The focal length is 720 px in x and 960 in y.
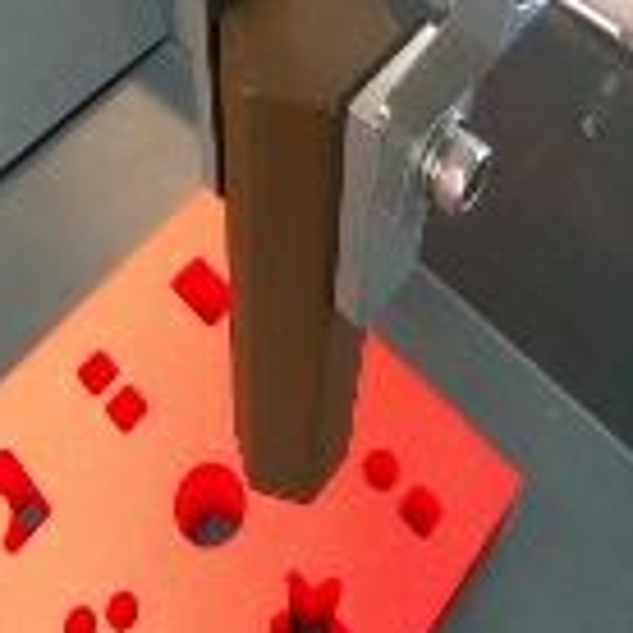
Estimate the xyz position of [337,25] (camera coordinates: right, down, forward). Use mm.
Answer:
(3, -39, 129)

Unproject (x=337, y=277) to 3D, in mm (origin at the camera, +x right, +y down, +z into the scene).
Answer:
(4, -6, 140)

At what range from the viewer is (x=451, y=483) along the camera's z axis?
362 mm

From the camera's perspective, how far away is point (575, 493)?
0.419m

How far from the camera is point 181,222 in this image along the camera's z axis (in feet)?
1.399

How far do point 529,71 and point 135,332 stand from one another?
0.227 meters

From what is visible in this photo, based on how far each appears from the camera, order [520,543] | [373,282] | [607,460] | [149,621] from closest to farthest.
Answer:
[373,282], [149,621], [520,543], [607,460]

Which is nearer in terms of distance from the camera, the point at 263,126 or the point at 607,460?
the point at 263,126

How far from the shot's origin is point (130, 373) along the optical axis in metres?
0.379

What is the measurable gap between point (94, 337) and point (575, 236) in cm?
26.1

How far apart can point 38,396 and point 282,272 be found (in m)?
0.270

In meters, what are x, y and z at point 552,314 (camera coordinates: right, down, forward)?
(0.136, -0.001, 0.423)

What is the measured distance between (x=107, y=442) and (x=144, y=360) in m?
0.041

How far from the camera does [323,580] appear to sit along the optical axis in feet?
1.102

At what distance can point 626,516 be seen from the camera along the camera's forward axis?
16.30 inches

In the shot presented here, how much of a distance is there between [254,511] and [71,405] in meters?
0.107

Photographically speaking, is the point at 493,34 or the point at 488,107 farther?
the point at 488,107

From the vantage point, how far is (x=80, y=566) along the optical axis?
330 millimetres

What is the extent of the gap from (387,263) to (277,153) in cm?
2.7

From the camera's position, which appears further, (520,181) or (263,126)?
(520,181)

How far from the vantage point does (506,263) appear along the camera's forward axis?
1.409 ft

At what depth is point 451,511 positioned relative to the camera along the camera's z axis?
0.355 metres

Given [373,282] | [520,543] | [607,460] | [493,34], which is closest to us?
[493,34]
